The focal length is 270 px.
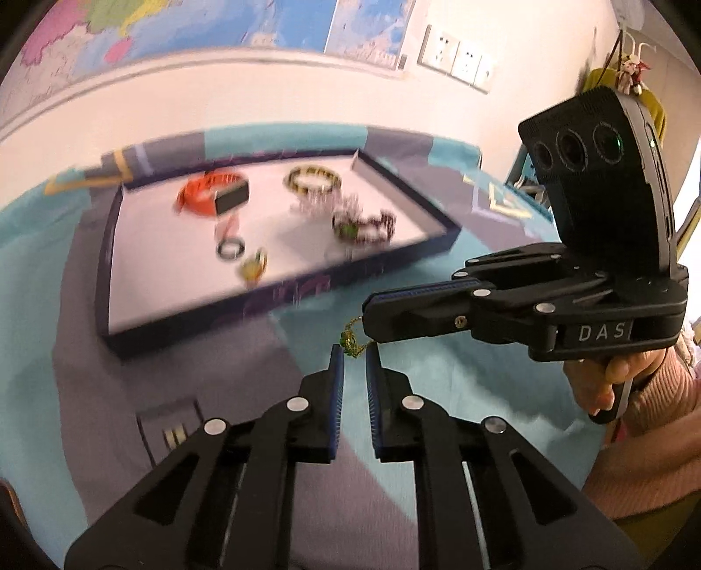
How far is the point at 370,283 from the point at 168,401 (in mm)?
161

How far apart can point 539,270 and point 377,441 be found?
4.73 inches

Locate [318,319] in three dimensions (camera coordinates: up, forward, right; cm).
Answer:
(-2.4, 17.4, -2.2)

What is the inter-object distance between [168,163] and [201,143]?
0.048 metres

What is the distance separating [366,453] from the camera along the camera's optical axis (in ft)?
0.396

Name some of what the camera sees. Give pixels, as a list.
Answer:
- black ring (230, 249)
- beaded bracelet (366, 226)
- dark-rimmed tray (105, 263)
- green stone (351, 340)
- orange watch (206, 195)

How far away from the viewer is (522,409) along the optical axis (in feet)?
0.500

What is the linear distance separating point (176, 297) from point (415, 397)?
0.518 ft

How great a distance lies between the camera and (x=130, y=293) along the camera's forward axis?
0.463ft

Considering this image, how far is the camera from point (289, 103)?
306 millimetres

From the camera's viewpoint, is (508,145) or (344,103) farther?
(508,145)

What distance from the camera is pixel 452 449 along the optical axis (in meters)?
0.055

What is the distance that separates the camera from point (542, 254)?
127mm

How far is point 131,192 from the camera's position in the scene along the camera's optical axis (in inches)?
7.54

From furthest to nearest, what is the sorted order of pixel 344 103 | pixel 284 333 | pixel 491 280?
pixel 344 103 → pixel 284 333 → pixel 491 280

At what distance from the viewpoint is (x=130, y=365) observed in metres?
0.113

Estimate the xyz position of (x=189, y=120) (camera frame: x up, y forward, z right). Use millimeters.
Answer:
(203, 245, -204)

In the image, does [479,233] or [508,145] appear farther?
[508,145]
